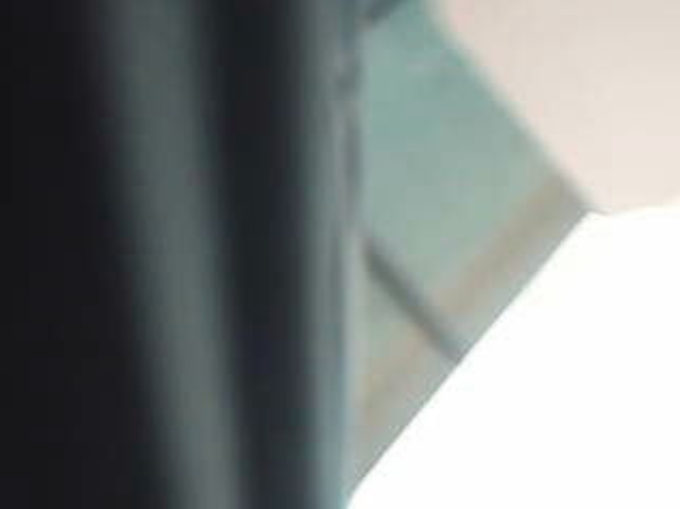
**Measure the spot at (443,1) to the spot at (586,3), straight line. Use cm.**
Roughly 17.9 centimetres.

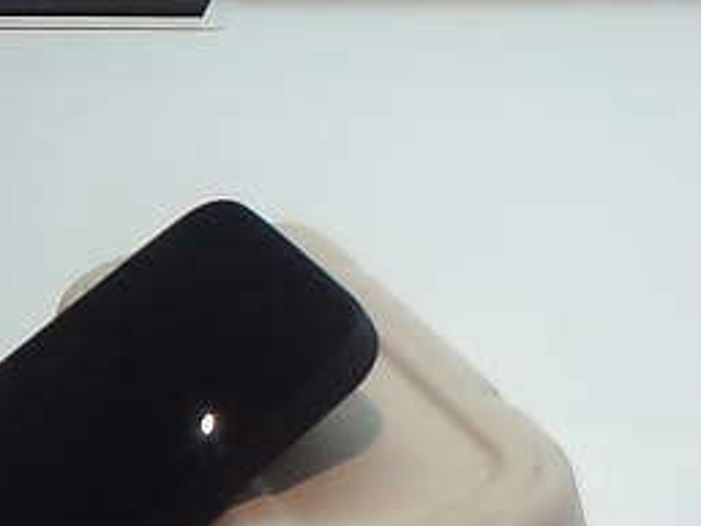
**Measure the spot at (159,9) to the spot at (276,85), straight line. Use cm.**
Roughly 13.2 centimetres.

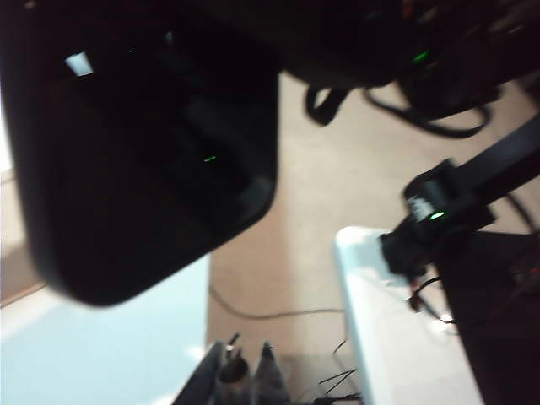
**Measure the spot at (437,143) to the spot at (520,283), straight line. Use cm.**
Roughly 188.0 centimetres.

